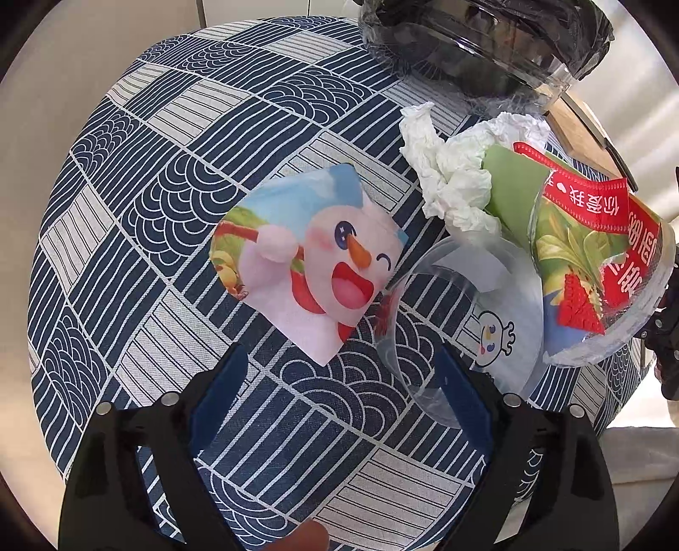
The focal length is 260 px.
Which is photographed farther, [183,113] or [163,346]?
[183,113]

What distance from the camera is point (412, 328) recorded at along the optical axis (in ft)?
0.46

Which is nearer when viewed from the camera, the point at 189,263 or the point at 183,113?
the point at 189,263

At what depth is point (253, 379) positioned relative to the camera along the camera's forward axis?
0.12 metres

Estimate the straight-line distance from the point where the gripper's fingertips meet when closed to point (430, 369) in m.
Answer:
0.06

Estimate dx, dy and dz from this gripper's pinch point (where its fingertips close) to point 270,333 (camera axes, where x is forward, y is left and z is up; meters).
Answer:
(0.001, 0.036, 0.004)

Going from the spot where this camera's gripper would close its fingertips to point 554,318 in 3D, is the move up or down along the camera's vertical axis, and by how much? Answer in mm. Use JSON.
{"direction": "up", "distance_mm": 21}

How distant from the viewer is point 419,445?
4.90 inches

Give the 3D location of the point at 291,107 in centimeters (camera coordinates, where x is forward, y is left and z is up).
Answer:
(17.2, 3.7, 13.2)

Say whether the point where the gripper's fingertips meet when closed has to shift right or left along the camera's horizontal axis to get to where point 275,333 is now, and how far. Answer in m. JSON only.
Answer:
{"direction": "left", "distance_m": 0.033}

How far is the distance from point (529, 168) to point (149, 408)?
180 millimetres

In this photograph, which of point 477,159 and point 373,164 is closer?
point 477,159

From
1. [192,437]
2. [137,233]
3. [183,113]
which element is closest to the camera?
[192,437]

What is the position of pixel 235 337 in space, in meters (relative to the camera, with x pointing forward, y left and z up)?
(0.128, 0.055, -0.032)

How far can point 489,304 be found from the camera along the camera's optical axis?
142 millimetres

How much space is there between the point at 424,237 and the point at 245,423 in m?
0.15

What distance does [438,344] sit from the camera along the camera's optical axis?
0.462ft

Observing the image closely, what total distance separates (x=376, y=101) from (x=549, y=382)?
0.889ft

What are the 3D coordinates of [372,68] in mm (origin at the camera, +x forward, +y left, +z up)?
(200, -33, 208)

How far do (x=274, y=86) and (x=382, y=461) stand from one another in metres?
0.29

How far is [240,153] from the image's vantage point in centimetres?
15.6

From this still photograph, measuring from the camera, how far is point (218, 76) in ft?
0.58

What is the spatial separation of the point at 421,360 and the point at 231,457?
0.398 feet

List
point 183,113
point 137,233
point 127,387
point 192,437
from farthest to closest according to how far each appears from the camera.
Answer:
point 183,113 → point 137,233 → point 127,387 → point 192,437

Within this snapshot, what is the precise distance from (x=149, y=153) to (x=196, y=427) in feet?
0.65

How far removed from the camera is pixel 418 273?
149mm

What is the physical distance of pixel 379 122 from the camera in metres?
0.18
